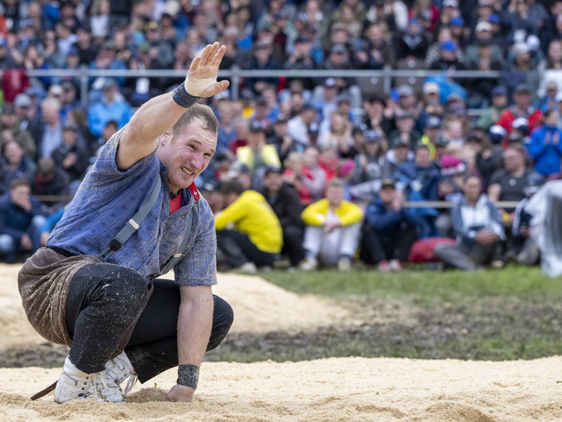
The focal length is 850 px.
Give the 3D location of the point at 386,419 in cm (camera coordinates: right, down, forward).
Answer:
(52, 103, 422)

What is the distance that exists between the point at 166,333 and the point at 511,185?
9289 mm

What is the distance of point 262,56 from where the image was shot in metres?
15.3

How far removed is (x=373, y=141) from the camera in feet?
43.5

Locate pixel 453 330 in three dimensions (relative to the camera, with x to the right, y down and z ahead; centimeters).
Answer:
(163, 113, 808)

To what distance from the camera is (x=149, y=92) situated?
15235 millimetres

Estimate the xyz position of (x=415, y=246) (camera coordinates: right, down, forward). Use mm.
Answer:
(1940, 511, 12364)

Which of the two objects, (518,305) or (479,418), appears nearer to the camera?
(479,418)

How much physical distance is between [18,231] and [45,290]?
27.9ft

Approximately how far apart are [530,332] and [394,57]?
8.66m

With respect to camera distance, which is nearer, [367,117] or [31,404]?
[31,404]

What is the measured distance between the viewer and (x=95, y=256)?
14.3ft

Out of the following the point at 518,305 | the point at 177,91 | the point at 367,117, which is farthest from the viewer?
the point at 367,117

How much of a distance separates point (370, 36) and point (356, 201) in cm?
401

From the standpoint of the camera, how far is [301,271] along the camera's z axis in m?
11.9

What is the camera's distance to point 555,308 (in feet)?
29.7

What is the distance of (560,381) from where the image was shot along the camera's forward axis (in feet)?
17.3

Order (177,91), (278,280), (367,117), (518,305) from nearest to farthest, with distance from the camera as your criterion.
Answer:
(177,91), (518,305), (278,280), (367,117)

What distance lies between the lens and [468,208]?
1225cm

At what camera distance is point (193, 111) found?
444 cm

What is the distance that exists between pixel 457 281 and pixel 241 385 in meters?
5.80

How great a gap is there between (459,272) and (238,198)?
3224mm
